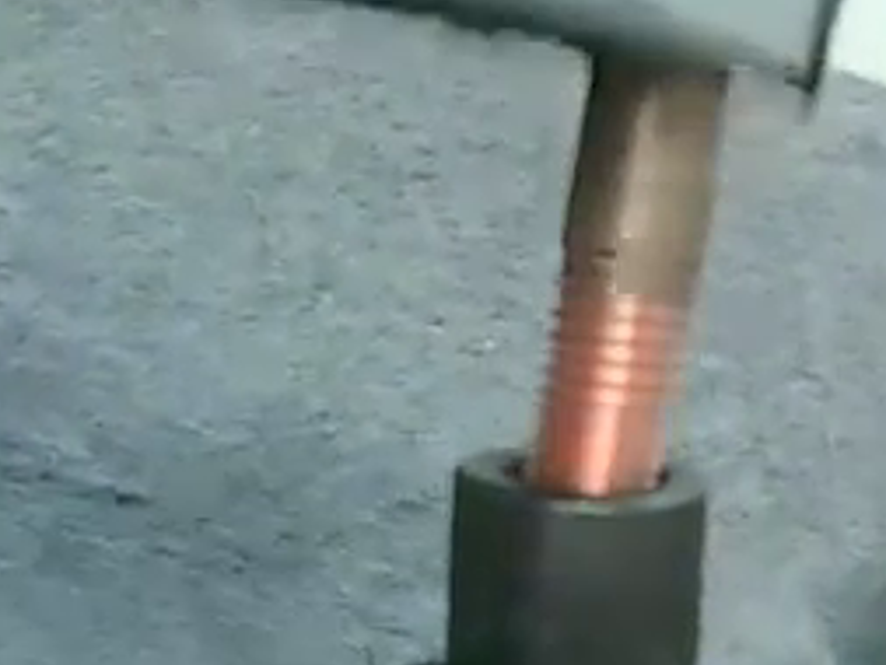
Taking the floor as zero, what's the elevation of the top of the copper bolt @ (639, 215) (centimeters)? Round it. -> 17
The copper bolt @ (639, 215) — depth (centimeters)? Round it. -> 11
